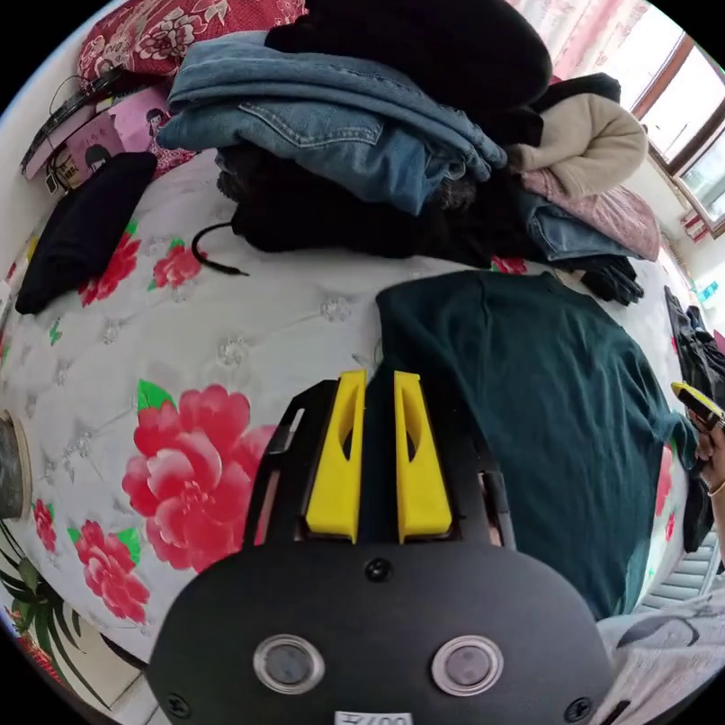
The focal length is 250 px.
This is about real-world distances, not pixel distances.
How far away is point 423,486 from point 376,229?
24.8 centimetres

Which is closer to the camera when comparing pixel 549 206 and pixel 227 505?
pixel 227 505

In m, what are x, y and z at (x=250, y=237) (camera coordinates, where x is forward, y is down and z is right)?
(0.259, -0.145, -0.132)

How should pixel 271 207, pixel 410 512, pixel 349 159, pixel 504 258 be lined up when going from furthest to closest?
pixel 504 258 → pixel 271 207 → pixel 349 159 → pixel 410 512

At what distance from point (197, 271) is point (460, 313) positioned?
30.8 centimetres

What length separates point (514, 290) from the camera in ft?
0.933

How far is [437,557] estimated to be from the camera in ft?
0.147

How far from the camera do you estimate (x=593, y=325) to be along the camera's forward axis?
0.974 ft

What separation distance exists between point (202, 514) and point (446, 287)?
0.343 m

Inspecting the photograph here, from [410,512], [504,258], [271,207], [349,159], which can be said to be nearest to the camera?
[410,512]

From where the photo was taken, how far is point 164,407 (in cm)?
19.8

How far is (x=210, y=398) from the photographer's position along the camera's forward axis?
0.679 feet

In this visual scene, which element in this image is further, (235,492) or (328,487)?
(235,492)

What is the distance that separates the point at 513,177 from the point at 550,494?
1.355 feet

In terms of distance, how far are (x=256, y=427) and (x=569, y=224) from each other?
459mm

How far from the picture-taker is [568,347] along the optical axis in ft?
0.903

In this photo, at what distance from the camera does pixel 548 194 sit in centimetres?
23.3

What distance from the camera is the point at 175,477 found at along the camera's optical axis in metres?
0.179

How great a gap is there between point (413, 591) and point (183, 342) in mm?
275

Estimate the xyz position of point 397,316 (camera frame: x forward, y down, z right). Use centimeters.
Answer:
(25.3, -4.7, 3.5)

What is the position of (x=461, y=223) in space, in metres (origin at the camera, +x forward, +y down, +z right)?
(0.290, -0.186, 0.128)

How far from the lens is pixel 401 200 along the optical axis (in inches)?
7.49

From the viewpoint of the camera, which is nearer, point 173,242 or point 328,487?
point 328,487
